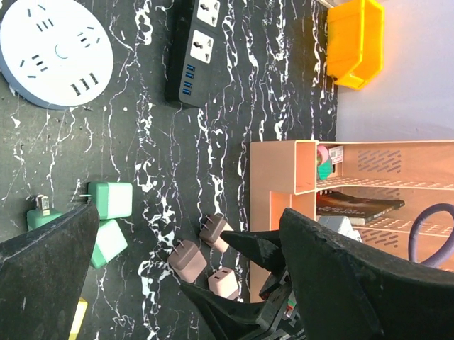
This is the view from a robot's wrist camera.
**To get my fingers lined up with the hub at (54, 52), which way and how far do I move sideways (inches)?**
Left: 5.1 inches.

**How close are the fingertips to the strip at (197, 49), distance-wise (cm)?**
~30.9 centimetres.

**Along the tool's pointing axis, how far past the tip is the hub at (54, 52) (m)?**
~0.197 metres.

